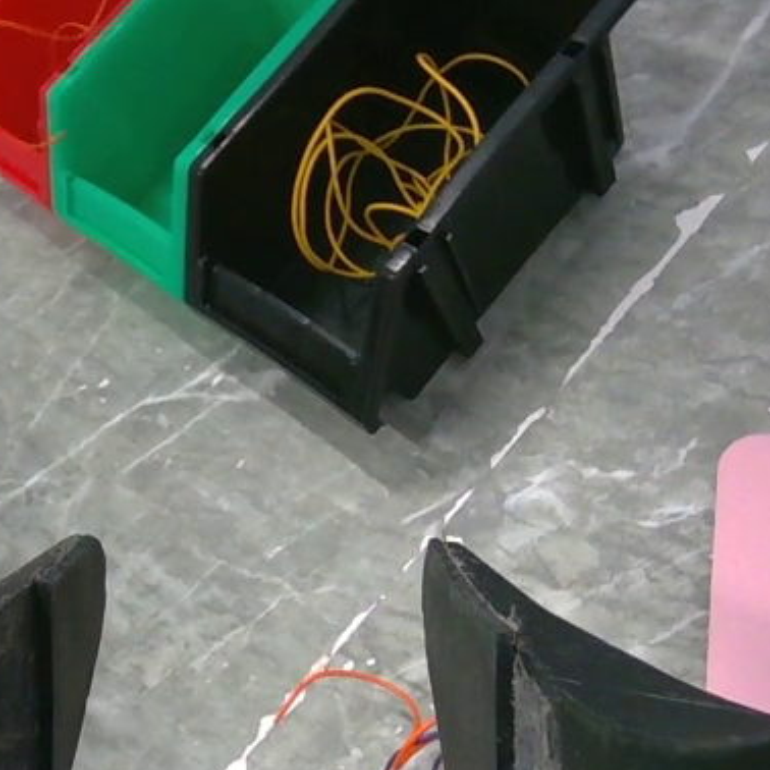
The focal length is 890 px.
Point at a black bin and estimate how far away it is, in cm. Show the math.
Location: (546, 15)
Edges: (299, 49), (539, 246)
Span in the image = sqrt((539 - 299)^2 + (246 - 49)^2) = 310 px
Actual span ≈ 12.9 cm
Distance from the camera = focal length * actual span / span in the image = 890 * 12.9 / 310 = 37.0 cm
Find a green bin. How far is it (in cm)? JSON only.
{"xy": [161, 78], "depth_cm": 46.4}
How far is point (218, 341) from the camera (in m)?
0.428
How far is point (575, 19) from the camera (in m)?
0.331
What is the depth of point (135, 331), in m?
0.456
